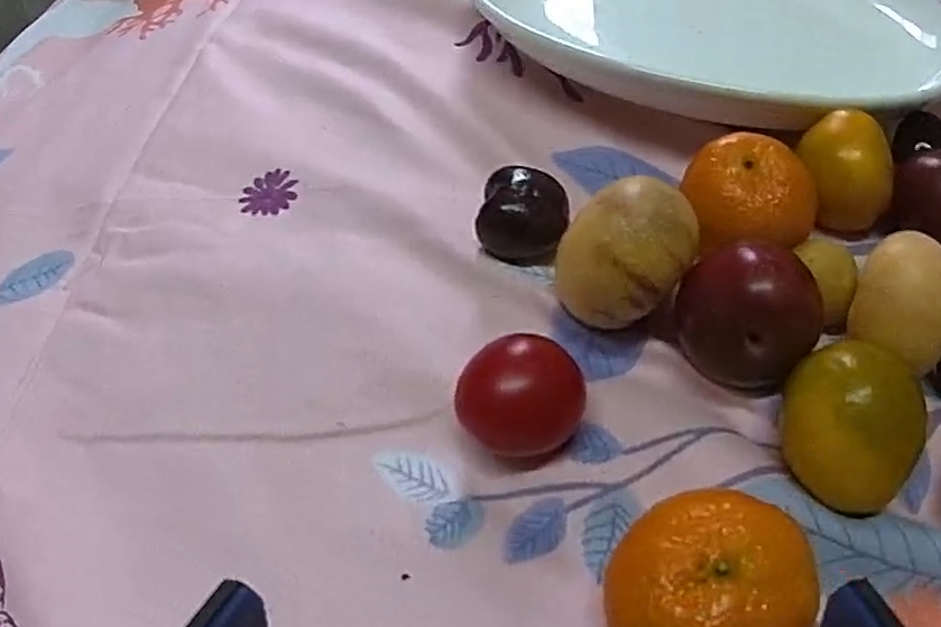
**What's the small red tomato near (519, 392)'s width in centimeters?**
3 cm

**Would you say the small red tomato near (519, 392) or the white oval plate is farther from the camera?**
the white oval plate

**How far off is the orange near (712, 595) from whoever took this picture in centimeters?**
12 cm

